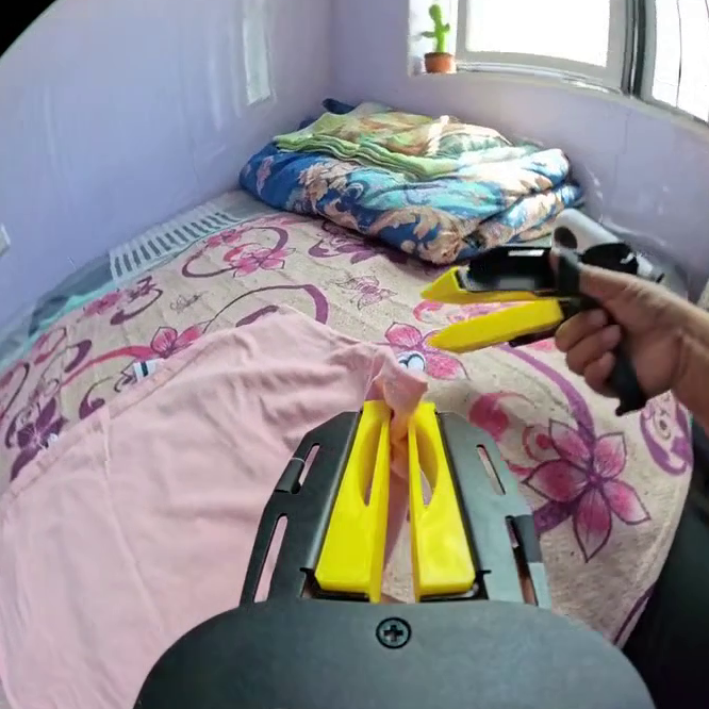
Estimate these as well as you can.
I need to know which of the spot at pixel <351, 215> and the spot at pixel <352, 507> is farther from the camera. the spot at pixel <351, 215>
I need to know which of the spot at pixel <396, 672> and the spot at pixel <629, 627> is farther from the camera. the spot at pixel <629, 627>
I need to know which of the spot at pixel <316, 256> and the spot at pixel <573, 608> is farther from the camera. the spot at pixel <316, 256>
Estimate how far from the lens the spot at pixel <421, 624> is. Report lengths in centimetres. about 3.9cm
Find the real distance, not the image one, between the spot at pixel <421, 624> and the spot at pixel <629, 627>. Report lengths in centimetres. about 33.3cm
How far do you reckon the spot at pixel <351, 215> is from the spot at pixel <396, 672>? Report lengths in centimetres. about 81.2cm
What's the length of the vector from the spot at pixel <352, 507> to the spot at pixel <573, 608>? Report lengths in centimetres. about 27.1cm
